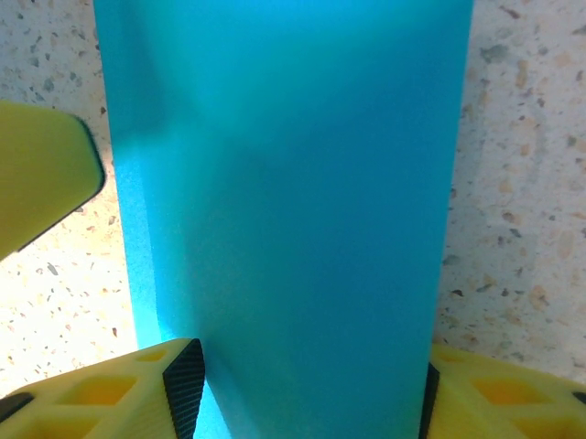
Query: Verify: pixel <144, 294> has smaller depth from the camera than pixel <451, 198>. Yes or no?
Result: no
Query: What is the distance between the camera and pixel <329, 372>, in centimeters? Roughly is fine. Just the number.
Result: 9
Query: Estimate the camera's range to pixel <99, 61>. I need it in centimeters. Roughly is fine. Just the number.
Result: 9
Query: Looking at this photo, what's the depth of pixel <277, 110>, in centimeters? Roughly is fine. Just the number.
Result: 8
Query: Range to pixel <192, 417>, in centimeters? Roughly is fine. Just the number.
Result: 9
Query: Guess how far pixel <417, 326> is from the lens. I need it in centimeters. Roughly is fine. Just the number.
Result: 8
